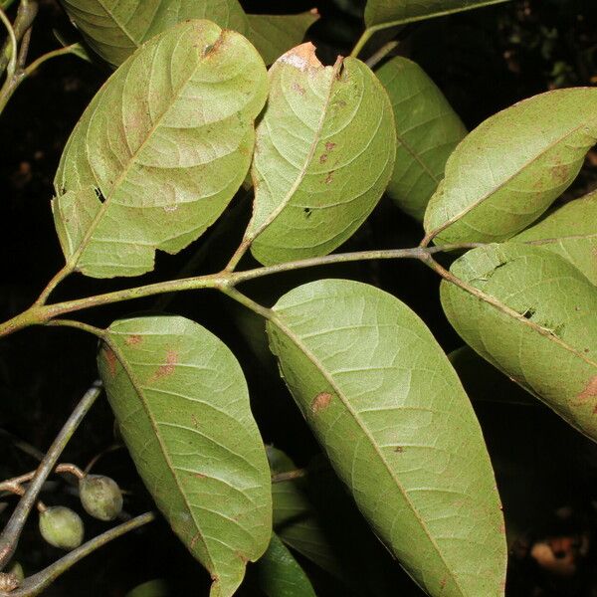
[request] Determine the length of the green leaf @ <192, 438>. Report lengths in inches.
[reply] 2.9
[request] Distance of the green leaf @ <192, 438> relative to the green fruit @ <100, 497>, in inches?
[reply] 2.2
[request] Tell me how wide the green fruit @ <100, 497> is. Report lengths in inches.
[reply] 0.5
